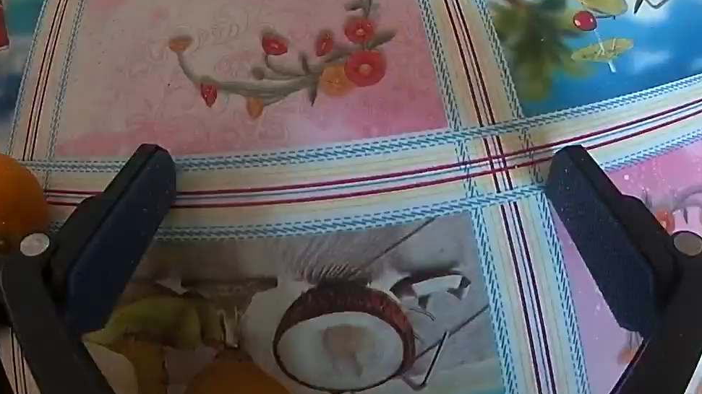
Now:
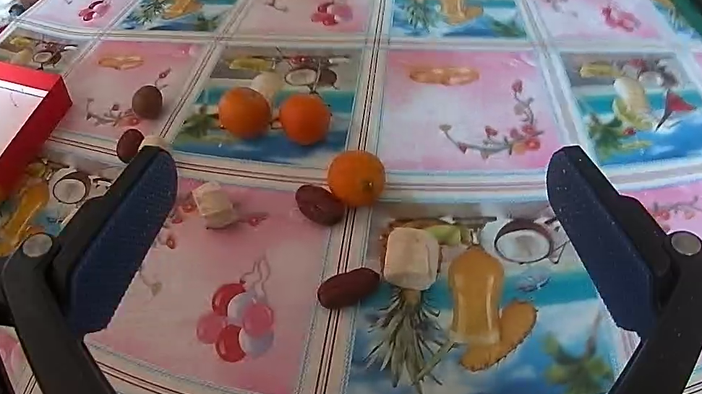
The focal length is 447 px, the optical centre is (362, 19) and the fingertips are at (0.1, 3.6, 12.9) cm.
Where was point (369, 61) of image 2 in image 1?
out of view
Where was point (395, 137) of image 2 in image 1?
[90, 79]
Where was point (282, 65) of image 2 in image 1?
out of view
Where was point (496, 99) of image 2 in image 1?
out of view
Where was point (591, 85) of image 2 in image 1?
out of view
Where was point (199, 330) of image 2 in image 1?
out of view
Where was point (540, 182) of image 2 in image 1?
[382, 177]
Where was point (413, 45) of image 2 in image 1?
out of view
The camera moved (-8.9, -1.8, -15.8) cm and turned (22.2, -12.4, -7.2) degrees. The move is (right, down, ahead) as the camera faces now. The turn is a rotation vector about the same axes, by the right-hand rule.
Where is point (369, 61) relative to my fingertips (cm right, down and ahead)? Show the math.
Same point in image 1: out of view, so can't triangulate
Depth: about 35.7 cm
Right of the camera = (x - centre x) * depth / focal length = (369 - 362) * 35.7 / 447 = 0.6 cm
Down from the camera = (y - centre y) * depth / focal length = (61 - 19) * 35.7 / 447 = 3.4 cm
Offset = (right, down, depth) - fingertips = (0.6, 3.4, 35.7) - (0.1, 3.6, 12.9) = (0.5, -0.2, 22.8) cm
If I closed now, would that point be between the fingertips? no
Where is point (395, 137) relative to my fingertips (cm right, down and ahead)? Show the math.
Same point in image 1: (90, 79)
Lens distortion: too large to triangulate
Depth: about 28.7 cm
Right of the camera: about 2.2 cm
Down from the camera: about 7.8 cm
Offset = (right, down, depth) - fingertips = (2.2, 7.8, 28.7) - (0.1, 3.6, 12.9) = (2.1, 4.2, 15.8) cm
If I closed now, would that point be between the fingertips? no
